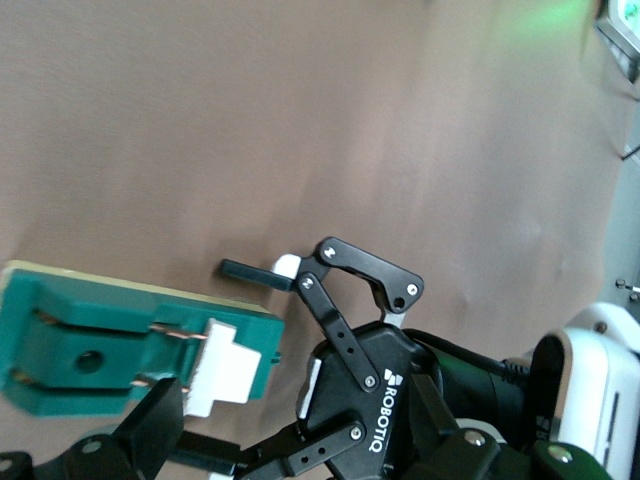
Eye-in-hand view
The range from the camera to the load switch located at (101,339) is 138 millimeters.
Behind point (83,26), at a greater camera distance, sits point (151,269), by 31 millimeters.
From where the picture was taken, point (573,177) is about 471 millimeters away.
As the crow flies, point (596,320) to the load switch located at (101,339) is 212 millimeters.
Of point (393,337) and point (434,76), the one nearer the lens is point (393,337).
